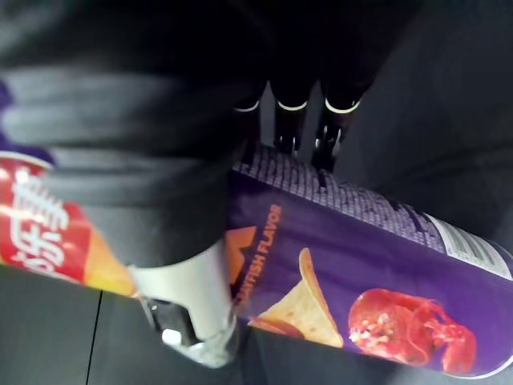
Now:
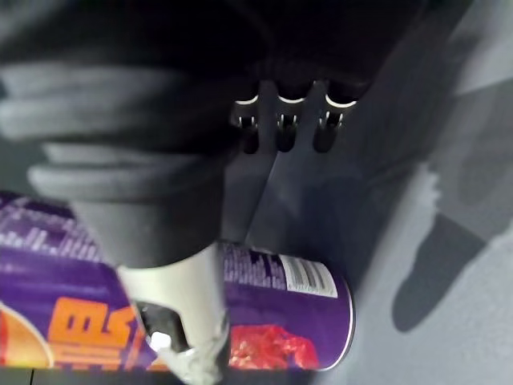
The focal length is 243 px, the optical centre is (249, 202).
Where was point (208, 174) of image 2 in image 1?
on the gripper
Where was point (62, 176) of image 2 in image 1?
on the gripper
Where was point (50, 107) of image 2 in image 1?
on the gripper
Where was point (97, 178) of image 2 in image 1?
on the gripper
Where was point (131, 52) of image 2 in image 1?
on the gripper
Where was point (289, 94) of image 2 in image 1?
on the gripper
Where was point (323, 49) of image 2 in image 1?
on the gripper
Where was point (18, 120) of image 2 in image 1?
on the gripper
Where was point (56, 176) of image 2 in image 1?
on the gripper
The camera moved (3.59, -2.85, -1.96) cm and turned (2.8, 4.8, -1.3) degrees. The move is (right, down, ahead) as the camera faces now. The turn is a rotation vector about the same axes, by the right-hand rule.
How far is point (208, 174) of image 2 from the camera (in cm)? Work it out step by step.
In image 1: it moves with the camera, so can't triangulate
Depth ~ 5.8 cm
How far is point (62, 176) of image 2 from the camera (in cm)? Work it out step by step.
In image 1: it moves with the camera, so can't triangulate
Depth ~ 5.1 cm
